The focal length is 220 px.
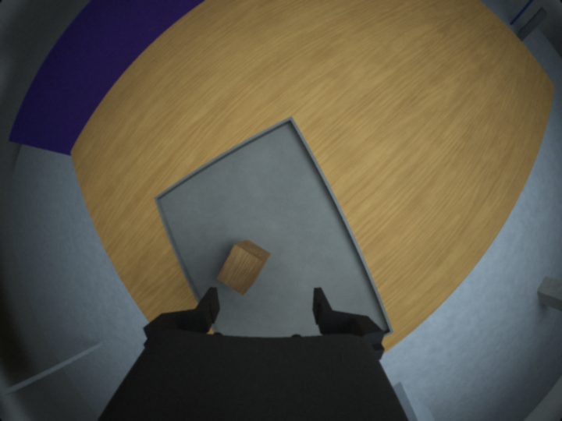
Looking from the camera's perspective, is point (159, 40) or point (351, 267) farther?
point (159, 40)

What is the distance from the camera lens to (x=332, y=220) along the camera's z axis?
260 millimetres

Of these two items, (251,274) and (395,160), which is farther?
(395,160)

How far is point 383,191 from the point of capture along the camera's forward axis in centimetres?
25.3

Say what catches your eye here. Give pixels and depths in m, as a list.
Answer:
- block [243,266]: 0.226 m
- tray [281,221]: 0.269 m

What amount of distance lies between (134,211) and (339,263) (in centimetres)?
33.1

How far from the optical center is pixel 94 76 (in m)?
0.280

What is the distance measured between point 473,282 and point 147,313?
148.6cm

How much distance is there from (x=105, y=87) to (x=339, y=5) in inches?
20.71

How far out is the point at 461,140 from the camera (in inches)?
9.21

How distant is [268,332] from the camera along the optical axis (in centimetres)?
26.8

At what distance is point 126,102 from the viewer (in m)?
0.326

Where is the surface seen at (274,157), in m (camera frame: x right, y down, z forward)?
(-0.008, -0.068, 0.272)

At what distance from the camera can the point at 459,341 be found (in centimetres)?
85.5

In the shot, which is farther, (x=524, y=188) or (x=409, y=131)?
(x=524, y=188)

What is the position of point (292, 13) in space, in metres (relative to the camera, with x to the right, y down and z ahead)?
(0.020, -0.356, 0.278)

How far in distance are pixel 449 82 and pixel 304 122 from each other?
0.866 ft

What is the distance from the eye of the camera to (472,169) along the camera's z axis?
231 mm
